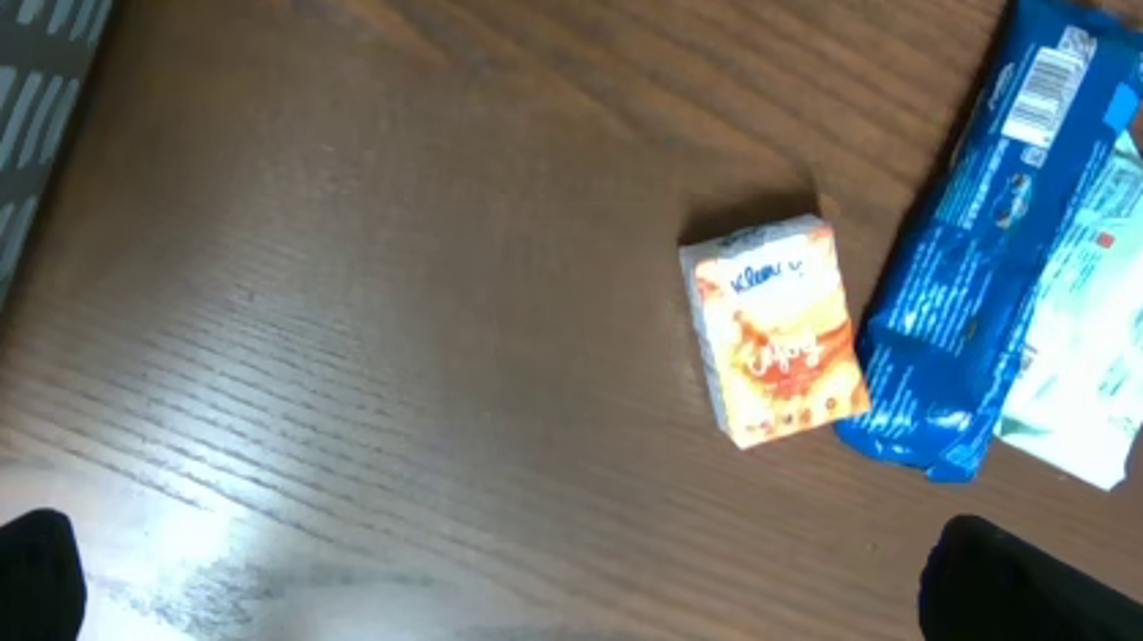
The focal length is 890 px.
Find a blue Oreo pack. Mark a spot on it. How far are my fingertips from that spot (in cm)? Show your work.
Where the fingertips would meet: at (488, 563), depth ≈ 9.5 cm
Blue Oreo pack: at (1076, 69), depth ≈ 31.7 cm
Ahead = object depth - fingertip depth = 31.7 - 9.5 = 22.2 cm
Right of the fingertips ≈ 21.0 cm
Down from the fingertips ≈ -9.9 cm
Straight-line distance = sqrt(ahead^2 + right^2 + down^2) = sqrt(22.2^2 + 21.0^2 + (-9.9)^2) = 32.1 cm
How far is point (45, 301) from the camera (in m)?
0.308
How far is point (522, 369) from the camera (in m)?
0.334
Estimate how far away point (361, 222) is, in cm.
32.0
